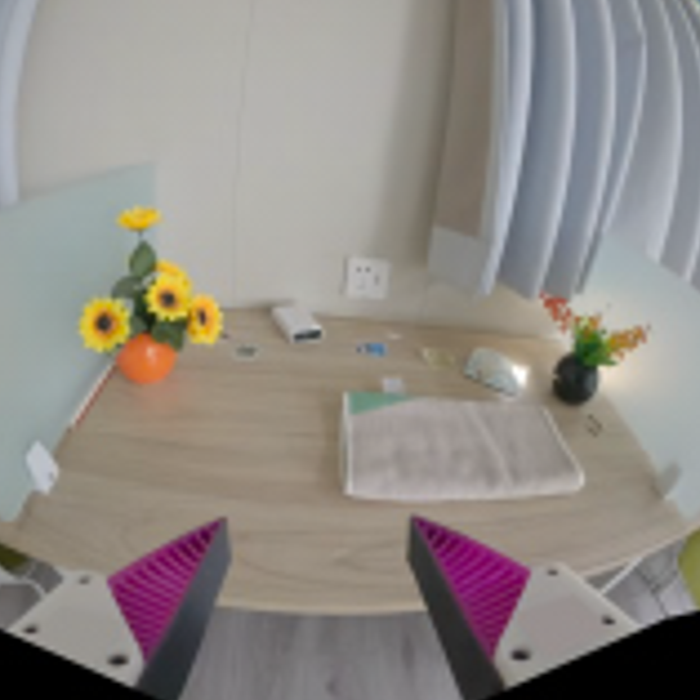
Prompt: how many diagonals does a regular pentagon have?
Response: five diagonals

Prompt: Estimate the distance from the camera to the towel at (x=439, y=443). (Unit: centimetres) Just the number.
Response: 53.1

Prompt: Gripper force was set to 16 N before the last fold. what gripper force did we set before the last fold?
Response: It was set to 16 N.

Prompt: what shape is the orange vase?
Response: It's round, roughly like a ball.

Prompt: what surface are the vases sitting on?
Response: They're on a light wood-grain desktop against a wall.

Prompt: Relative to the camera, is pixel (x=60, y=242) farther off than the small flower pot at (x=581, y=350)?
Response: No.

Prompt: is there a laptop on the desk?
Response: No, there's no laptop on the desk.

